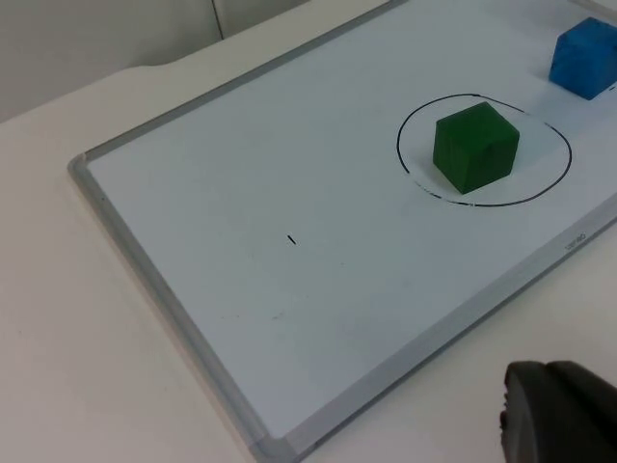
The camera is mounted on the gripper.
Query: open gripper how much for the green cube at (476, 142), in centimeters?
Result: roughly 7.3 centimeters
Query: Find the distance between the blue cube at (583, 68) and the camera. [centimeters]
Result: 56.0 centimeters from the camera.
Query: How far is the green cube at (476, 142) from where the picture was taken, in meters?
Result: Maybe 0.485 meters.
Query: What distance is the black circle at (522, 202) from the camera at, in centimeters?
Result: It's about 50.4 centimeters away.
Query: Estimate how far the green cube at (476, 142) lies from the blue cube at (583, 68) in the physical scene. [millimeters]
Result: Looks like 164 millimeters.
